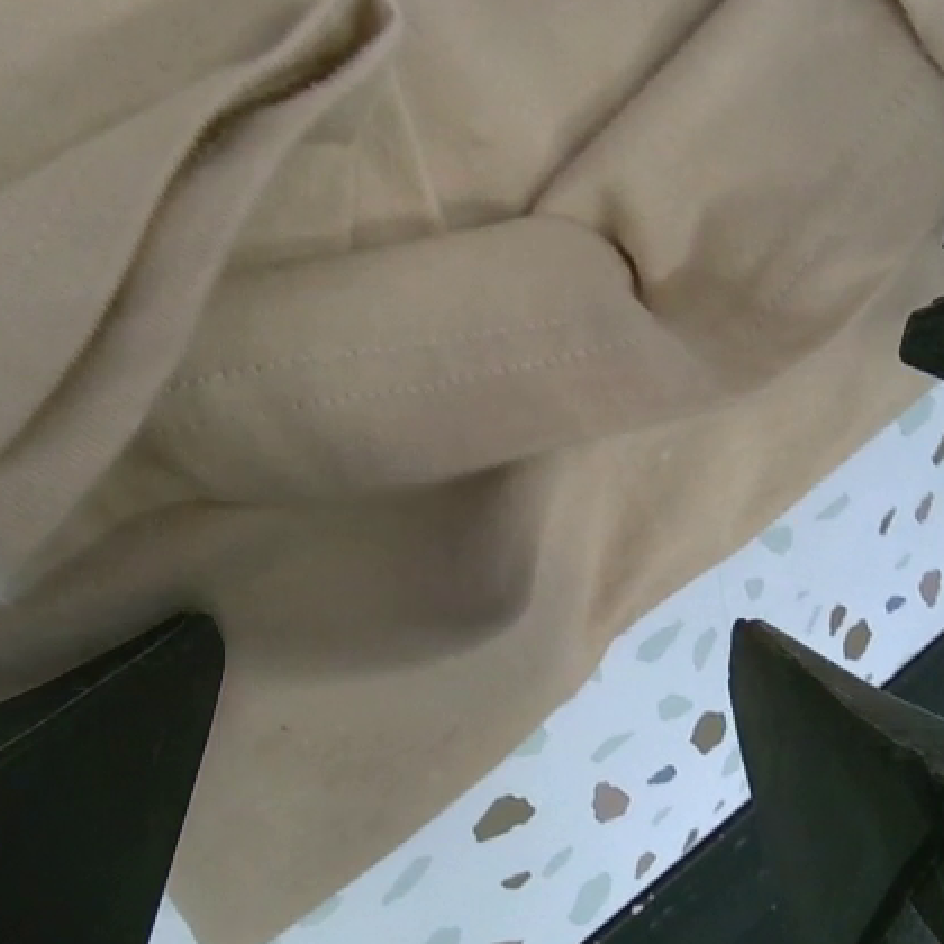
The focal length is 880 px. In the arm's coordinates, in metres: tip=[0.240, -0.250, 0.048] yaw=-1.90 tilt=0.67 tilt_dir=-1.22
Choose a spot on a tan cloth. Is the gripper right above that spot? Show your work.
Tan cloth: pixel (387, 304)
Going straight down, the gripper lands at: (412, 576)
Error right in the picture ≈ -0.003 m
Error up in the picture ≈ 0.051 m
Picture right, in the arm's axes = (cos(yaw), sin(yaw)) = (cos(-1.90), sin(-1.90)) = (-0.323, -0.946)
Picture up, in the arm's axes = (-sin(yaw), cos(yaw)) = (0.946, -0.323)
Move = error right × picture right + error up × picture up = -0.003 × (-0.323, -0.946) + 0.051 × (0.946, -0.323) = (0.049, -0.014) m
Target = tip + move = (0.240, -0.250) + (0.049, -0.014) = (0.289, -0.264) m
Length of the move = √(0.049² + (-0.014)²) = 0.051 m
Lined up (within 0.02 m)? 0.051 ≥ 0.02, so no
